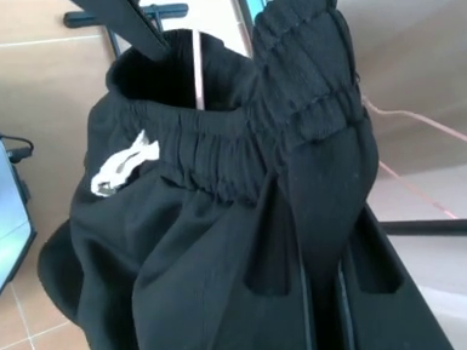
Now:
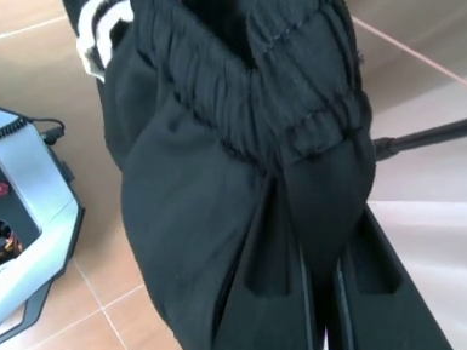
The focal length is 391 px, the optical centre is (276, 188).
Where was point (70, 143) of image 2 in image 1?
[36, 163]
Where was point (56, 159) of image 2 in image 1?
[17, 178]
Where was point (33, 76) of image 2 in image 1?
[9, 91]
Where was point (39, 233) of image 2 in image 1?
out of view
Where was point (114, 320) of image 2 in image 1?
out of view
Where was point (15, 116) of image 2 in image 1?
out of view
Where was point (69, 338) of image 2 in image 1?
out of view
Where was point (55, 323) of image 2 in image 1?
out of view
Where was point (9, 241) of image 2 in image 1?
out of view
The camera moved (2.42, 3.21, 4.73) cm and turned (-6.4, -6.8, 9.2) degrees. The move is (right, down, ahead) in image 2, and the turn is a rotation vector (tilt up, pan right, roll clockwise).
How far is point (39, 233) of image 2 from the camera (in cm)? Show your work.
Match in image 1: out of view, so can't triangulate
Depth by eye ≈ 90.1 cm
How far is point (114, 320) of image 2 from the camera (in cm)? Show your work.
Match in image 1: out of view, so can't triangulate
Depth by eye ≈ 115.8 cm
